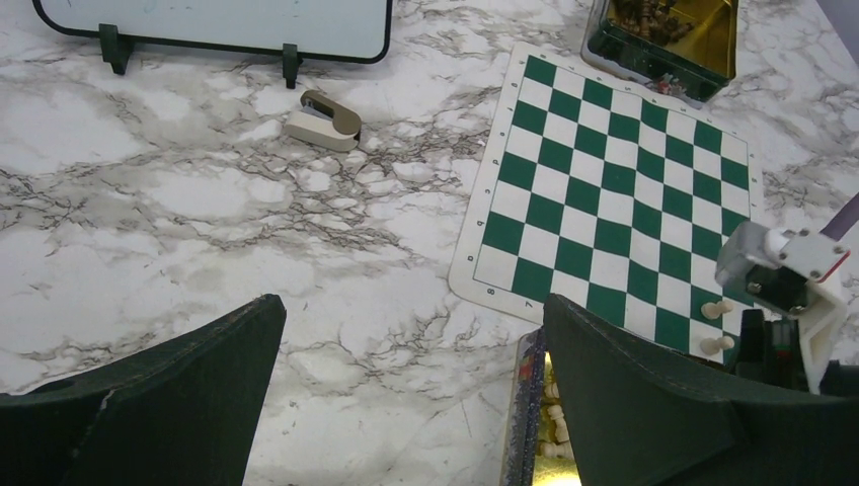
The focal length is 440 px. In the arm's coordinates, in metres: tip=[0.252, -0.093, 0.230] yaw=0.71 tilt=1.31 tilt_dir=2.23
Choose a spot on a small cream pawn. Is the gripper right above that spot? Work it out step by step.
Small cream pawn: pixel (711, 309)
Where the gripper would land: (366, 386)
Error right in the picture ~ 0.332 m
Error up in the picture ~ 0.079 m
Picture right, in the arm's axes = (cos(yaw), sin(yaw)) = (cos(0.71), sin(0.71)) = (0.758, 0.652)
Picture up, in the arm's axes = (-sin(yaw), cos(yaw)) = (-0.652, 0.758)
Move = error right * picture right + error up * picture up = 0.332 * (0.758, 0.652) + 0.079 * (-0.652, 0.758) = (0.200, 0.276) m
New position = tip + move = (0.252, -0.093) + (0.200, 0.276) = (0.452, 0.183) m
Length of the move = sqrt(0.200**2 + 0.276**2) = 0.341 m
Lined up (within 0.02 m)? 0.341 >= 0.02, so no
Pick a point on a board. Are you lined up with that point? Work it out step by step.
Board: pixel (338, 29)
Where the gripper would land: (366, 386)
Error right in the picture ~ -0.050 m
Error up in the picture ~ 0.316 m
Picture right, in the arm's axes = (cos(yaw), sin(yaw)) = (cos(0.71), sin(0.71)) = (0.758, 0.652)
Picture up, in the arm's axes = (-sin(yaw), cos(yaw)) = (-0.652, 0.758)
Move = error right * picture right + error up * picture up = -0.050 * (0.758, 0.652) + 0.316 * (-0.652, 0.758) = (-0.244, 0.207) m
New position = tip + move = (0.252, -0.093) + (-0.244, 0.207) = (0.008, 0.114) m
Length of the move = sqrt((-0.244)**2 + 0.207**2) = 0.320 m
Lined up (within 0.02 m)? 0.320 >= 0.02, so no
